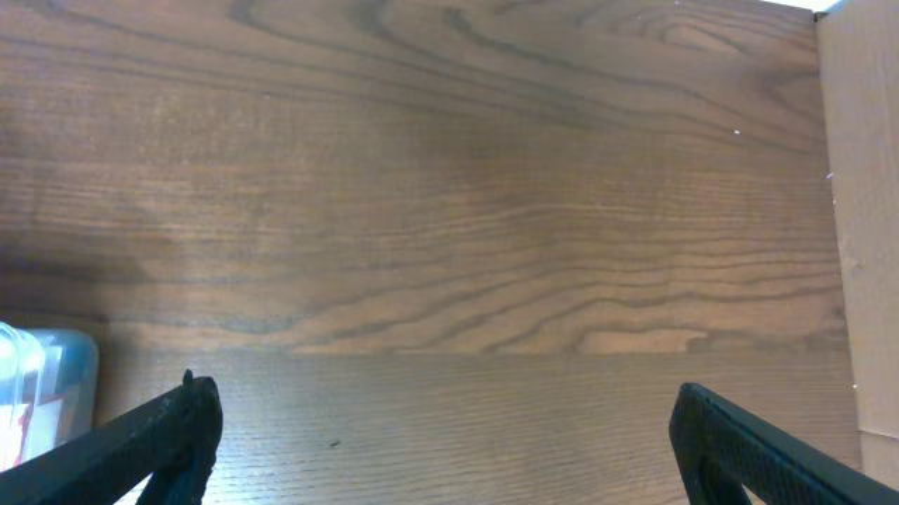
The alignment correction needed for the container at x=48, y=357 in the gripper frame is 21.5 cm left and 8.2 cm down.
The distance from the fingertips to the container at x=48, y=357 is 26.1 cm.
